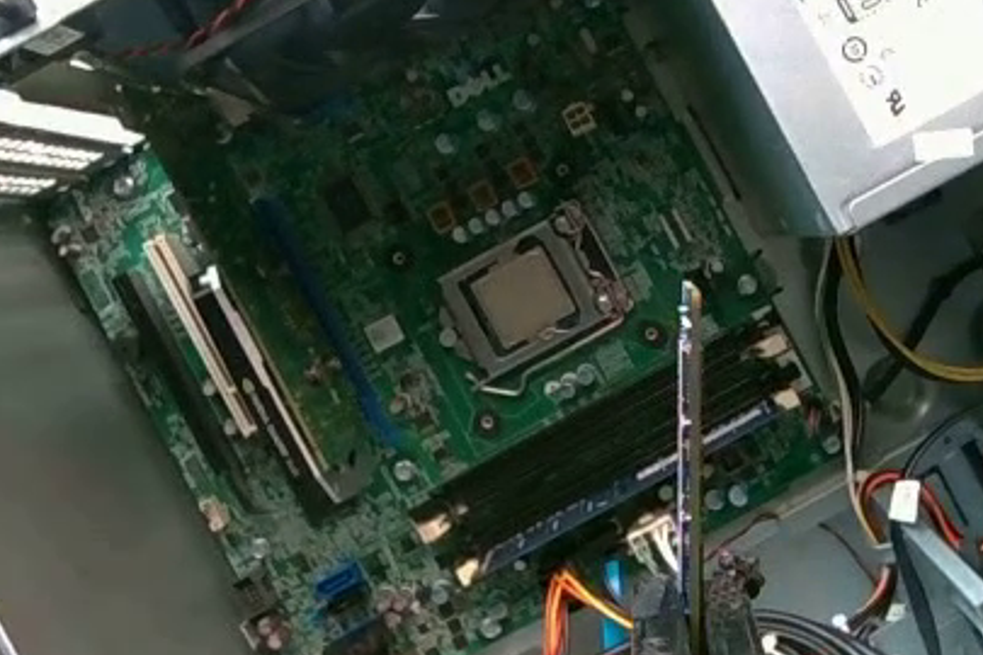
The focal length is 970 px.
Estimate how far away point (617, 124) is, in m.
0.386
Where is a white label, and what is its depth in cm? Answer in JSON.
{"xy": [901, 23], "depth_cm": 24.7}
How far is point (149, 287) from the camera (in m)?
0.387
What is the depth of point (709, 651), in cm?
13.1
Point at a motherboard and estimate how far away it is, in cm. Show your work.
Pixel: (387, 304)
Edges: (165, 444), (709, 175)
Size in the image = √((709 − 165)² + (444 − 175)²) = 607 px
Real size ≈ 24.5 cm
Depth = focal length × real size ÷ size in the image = 970 × 24.5 ÷ 607 = 39.2 cm
